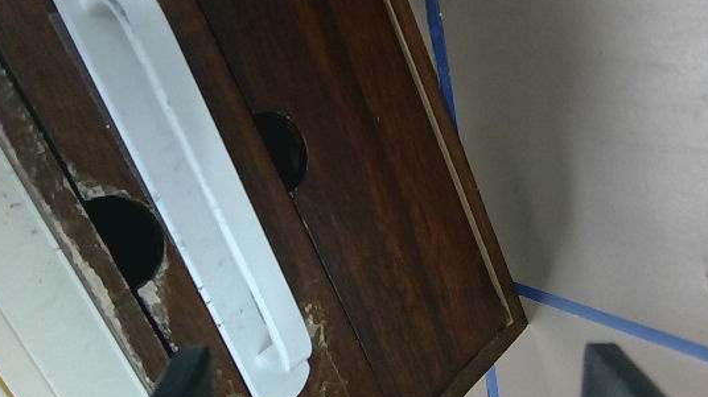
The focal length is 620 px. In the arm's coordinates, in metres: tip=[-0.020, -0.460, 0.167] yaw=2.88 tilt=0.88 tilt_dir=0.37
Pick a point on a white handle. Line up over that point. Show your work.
White handle: pixel (188, 215)
Spot straight below the gripper: (679, 102)
Offset right in the image ≈ -0.108 m
Offset up in the image ≈ -0.021 m
Image right, in the arm's axes = (cos(yaw), sin(yaw)) = (cos(2.88), sin(2.88)) = (-0.966, 0.259)
Image up, in the arm's axes = (-sin(yaw), cos(yaw)) = (-0.259, -0.966)
Move = offset right × image right + offset up × image up = -0.108 × (-0.966, 0.259) + (-0.021) × (-0.259, -0.966) = (0.110, -0.008) m
New position = tip + move = (-0.020, -0.460) + (0.110, -0.008) = (0.090, -0.468) m
Length of the move = √(0.110² + (-0.008)²) = 0.110 m
Lined up before moving (within 0.02 m)? 0.110 ≥ 0.02, so no
